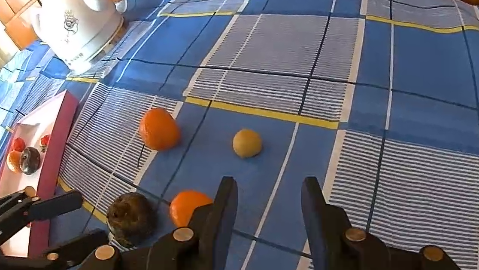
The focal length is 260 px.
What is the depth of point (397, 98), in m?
0.220
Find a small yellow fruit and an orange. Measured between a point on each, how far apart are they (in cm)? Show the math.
Small yellow fruit: at (247, 144), depth ≈ 21.4 cm
Orange: at (158, 130), depth ≈ 22.6 cm
Difference in the image plane ≈ 8.3 cm
Depth difference = 22.6 − 21.4 = 1.2 cm
Straight-line distance = √(difference in the image plane² + depth difference²) = √(8.3² + 1.2²) = 8.4 cm
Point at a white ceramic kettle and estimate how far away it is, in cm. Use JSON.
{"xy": [77, 19], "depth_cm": 33.5}
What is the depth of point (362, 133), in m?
0.210
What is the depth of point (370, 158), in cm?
19.6
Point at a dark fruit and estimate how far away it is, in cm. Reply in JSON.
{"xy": [129, 216], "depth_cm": 18.5}
